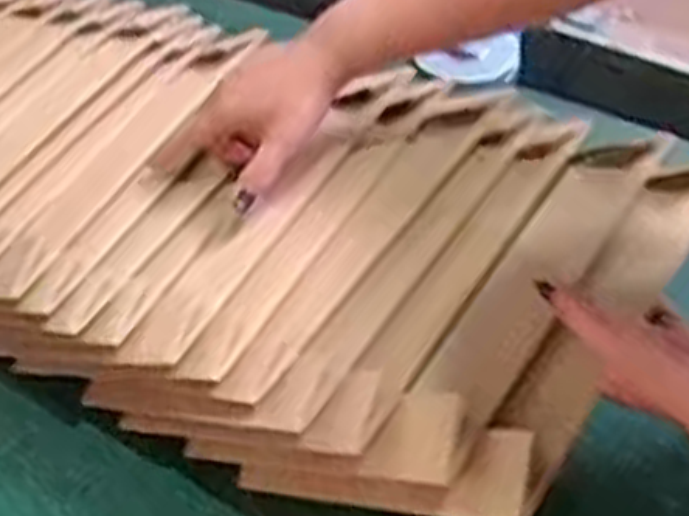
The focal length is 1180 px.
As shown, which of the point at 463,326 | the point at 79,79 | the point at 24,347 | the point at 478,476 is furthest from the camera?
the point at 79,79

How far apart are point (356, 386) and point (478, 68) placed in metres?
0.450

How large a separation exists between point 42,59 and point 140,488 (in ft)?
1.209

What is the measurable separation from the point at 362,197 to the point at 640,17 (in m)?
0.401

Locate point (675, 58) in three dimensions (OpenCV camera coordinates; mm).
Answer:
(290, -177, 1062)

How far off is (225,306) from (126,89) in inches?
9.66

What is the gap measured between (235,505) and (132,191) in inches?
8.93

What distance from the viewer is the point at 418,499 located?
0.658 meters

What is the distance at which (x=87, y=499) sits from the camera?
80.0cm

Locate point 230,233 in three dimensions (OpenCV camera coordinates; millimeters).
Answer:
(-75, -16, 777)

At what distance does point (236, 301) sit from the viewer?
743 mm

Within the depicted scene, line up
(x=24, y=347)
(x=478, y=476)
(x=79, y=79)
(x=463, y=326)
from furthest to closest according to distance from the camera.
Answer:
1. (x=79, y=79)
2. (x=24, y=347)
3. (x=463, y=326)
4. (x=478, y=476)

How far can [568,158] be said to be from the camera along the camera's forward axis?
2.646 feet

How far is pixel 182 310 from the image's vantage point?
2.457 feet

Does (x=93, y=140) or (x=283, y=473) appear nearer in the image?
(x=283, y=473)

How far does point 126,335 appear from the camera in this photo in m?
0.748

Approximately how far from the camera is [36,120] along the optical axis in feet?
2.945

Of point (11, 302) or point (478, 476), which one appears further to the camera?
point (11, 302)

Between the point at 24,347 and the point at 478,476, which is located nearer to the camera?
the point at 478,476

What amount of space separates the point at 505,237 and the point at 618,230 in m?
0.070

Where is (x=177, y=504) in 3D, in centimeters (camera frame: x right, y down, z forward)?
(-11.2, 16.6, 79.3)

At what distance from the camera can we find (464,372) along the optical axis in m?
0.730

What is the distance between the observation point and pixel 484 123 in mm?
822
